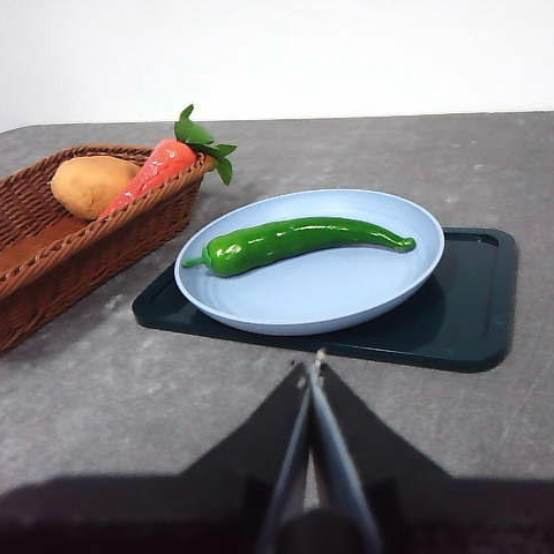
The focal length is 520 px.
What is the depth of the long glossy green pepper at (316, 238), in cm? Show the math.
Actual size ≈ 14.6 cm
Endpoints: (201, 255), (387, 229)
Apparent size = sqrt((387 - 201)^2 + (255 - 229)^2) = 188 px
Depth = focal length * actual size / apparent size = 520 * 14.6 / 188 = 40.4 cm
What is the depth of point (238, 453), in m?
0.085
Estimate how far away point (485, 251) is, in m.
0.404
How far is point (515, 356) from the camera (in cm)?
30.7
